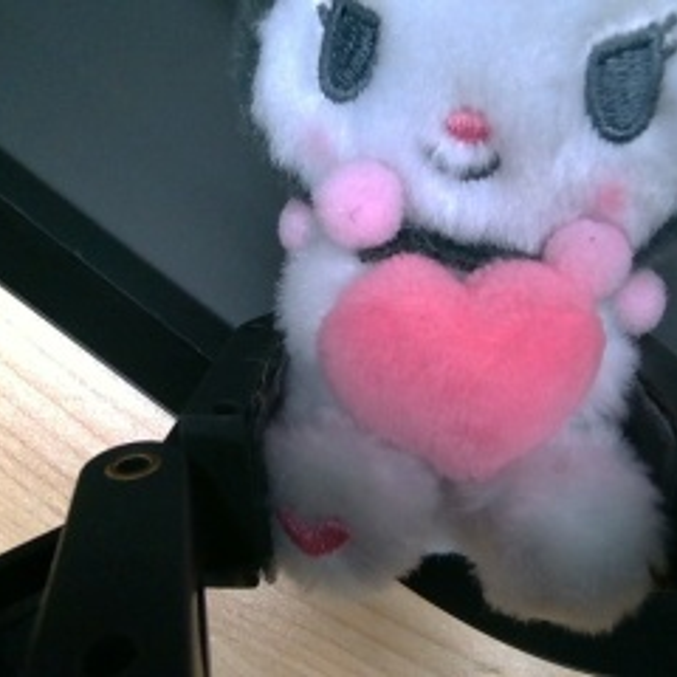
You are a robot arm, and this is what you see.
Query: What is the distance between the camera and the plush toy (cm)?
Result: 6.0
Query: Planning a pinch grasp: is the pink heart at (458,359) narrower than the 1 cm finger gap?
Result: no
